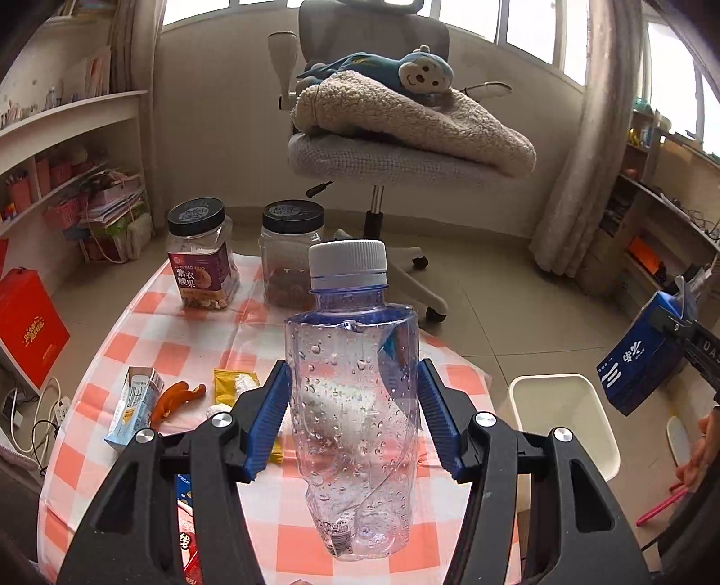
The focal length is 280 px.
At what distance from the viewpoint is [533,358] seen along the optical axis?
792 mm

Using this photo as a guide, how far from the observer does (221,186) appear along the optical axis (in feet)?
3.736

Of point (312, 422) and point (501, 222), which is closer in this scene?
point (312, 422)

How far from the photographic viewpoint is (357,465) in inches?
3.80

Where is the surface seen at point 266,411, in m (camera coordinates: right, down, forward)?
(-0.029, 0.037, 0.082)

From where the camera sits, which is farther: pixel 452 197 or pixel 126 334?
pixel 452 197

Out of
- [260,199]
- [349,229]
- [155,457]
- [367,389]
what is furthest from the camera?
[349,229]

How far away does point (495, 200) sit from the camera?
1264mm

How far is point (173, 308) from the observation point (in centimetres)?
42.4

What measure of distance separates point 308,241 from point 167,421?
321mm

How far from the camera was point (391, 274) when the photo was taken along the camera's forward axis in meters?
0.849

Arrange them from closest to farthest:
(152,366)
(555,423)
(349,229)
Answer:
(152,366) → (555,423) → (349,229)

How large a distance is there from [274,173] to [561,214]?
138.8cm

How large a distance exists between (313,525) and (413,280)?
725 millimetres

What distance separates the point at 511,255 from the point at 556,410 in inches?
45.29

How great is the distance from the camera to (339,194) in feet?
4.101

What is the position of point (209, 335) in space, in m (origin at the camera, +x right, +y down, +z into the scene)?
(-0.229, 0.059, 0.392)

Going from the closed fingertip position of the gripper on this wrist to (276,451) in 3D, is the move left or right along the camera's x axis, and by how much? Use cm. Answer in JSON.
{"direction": "left", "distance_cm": 8.8}

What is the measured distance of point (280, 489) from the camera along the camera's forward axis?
0.789 ft

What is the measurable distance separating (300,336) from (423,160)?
18.33 inches

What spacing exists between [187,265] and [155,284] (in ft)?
0.596

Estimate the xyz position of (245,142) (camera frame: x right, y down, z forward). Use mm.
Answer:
(-485, -689, 1024)

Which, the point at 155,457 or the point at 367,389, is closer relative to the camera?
the point at 155,457

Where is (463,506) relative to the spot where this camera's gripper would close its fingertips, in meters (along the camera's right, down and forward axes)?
(0.126, 0.205, 0.104)

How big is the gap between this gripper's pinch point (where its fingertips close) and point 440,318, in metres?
0.781

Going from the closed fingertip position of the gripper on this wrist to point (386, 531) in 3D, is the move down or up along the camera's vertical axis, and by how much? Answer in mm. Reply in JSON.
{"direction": "down", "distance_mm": 78}

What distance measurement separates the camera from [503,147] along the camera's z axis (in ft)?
1.531
